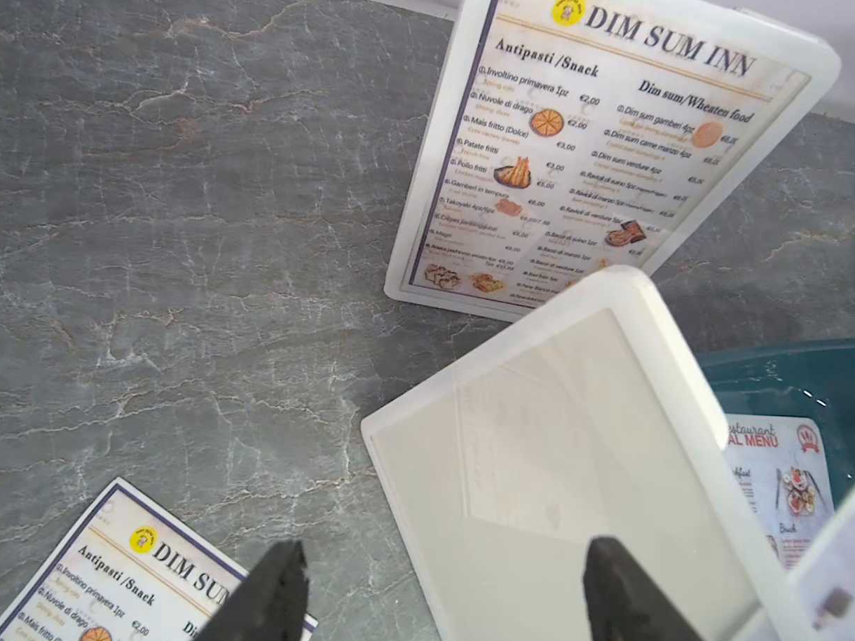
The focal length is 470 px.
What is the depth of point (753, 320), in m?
0.427
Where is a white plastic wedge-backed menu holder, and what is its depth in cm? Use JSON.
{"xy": [619, 95], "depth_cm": 22.0}
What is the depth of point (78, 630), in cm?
24.8
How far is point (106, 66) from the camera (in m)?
0.345
